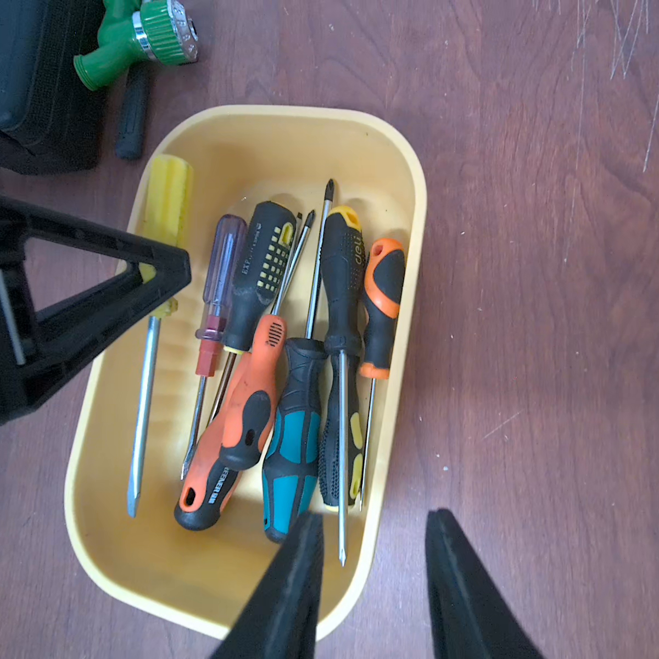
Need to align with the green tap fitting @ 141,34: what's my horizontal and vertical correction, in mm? left: 176 and up: 144
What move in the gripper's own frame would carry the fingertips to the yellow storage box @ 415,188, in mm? right: 17, up: 63 and forward: 126
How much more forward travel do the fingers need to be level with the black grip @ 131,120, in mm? 259
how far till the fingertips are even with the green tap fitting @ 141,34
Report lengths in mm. 266
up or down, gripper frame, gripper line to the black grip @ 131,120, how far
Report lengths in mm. up: 92
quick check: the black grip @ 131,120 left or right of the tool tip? left
